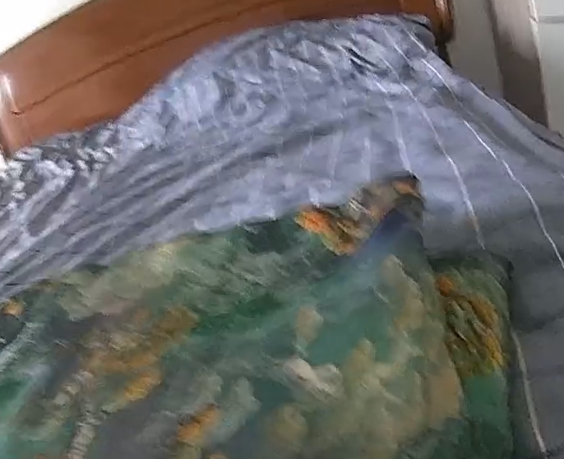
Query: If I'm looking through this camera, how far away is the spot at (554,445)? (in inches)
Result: The camera is 7.3in from the spot at (554,445).
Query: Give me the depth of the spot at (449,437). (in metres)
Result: Roughly 0.174m.
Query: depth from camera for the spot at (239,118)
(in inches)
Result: Close to 51.2in.
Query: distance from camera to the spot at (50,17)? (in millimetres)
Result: It's about 1850mm away.
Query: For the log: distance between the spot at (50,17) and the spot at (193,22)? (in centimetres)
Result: 67.8cm or so.
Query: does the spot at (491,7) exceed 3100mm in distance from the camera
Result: no
